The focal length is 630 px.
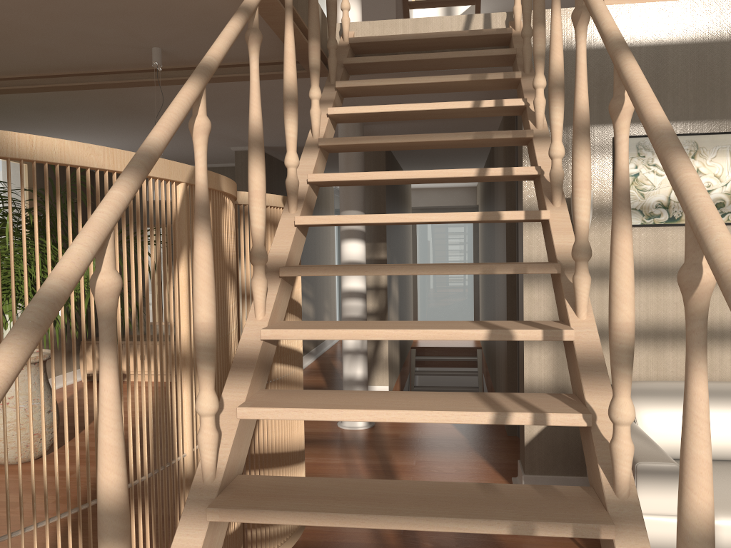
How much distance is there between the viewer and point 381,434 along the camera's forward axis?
15.8ft

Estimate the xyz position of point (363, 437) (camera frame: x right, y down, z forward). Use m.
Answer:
(-0.01, 1.22, 4.75)

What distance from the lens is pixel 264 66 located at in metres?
3.62

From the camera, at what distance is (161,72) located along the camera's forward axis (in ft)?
12.2

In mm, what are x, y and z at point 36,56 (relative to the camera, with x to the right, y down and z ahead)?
(-1773, -1176, 3414)

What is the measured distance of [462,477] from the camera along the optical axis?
389 cm

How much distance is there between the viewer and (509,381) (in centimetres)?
470

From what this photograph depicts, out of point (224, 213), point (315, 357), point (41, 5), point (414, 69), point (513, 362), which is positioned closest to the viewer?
point (224, 213)

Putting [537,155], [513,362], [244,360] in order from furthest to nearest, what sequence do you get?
1. [513,362]
2. [537,155]
3. [244,360]

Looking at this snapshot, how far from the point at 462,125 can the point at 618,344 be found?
4.05 m

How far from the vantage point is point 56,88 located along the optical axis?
12.5ft

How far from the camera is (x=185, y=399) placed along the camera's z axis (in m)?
1.70

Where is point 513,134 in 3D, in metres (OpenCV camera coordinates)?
(0.58, -0.55, 2.49)

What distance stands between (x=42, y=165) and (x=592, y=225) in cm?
553

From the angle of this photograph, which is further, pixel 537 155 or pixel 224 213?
pixel 537 155

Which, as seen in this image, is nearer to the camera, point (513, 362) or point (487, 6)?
point (513, 362)

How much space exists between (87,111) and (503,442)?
3.76 m

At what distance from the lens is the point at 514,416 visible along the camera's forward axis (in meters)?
1.49

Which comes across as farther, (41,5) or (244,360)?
(41,5)

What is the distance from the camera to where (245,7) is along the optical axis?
5.77 ft

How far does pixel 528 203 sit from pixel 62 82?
2838 mm

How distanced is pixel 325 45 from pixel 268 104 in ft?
3.09

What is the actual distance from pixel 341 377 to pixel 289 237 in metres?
4.98
